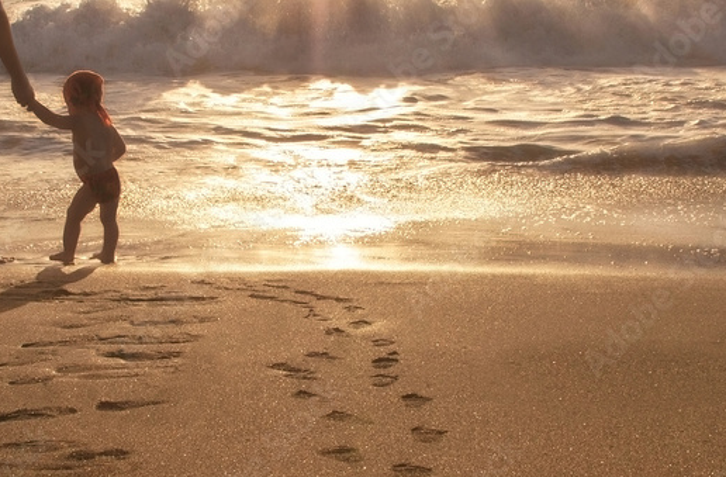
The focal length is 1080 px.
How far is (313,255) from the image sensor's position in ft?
15.6

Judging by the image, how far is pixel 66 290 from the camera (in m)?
3.86

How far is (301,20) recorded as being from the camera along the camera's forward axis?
1451 cm

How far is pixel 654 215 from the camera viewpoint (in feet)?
19.3

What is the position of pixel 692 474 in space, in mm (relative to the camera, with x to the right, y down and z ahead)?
(735, 527, 2416)

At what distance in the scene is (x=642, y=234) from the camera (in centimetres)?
534

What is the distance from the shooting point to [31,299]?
3724 mm

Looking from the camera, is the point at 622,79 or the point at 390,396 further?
the point at 622,79

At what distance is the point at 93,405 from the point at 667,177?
5.14 meters

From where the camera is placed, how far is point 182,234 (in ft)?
17.6

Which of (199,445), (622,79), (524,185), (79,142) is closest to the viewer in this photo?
(199,445)

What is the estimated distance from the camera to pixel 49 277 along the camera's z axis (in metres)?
4.11

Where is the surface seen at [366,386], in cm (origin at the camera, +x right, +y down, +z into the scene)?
(1, 40, 291)

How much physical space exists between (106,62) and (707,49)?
8111mm

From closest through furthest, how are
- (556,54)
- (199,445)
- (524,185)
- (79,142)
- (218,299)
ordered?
(199,445)
(218,299)
(79,142)
(524,185)
(556,54)

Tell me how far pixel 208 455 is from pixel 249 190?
163 inches

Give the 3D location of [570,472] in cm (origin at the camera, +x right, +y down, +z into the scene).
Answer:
(46, 52, 242)

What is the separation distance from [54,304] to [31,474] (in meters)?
1.44

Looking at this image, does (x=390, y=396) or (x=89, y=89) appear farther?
(x=89, y=89)

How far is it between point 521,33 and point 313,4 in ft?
9.63

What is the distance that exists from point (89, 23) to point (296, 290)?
11248 millimetres

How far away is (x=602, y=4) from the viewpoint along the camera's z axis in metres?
15.7

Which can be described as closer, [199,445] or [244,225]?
[199,445]
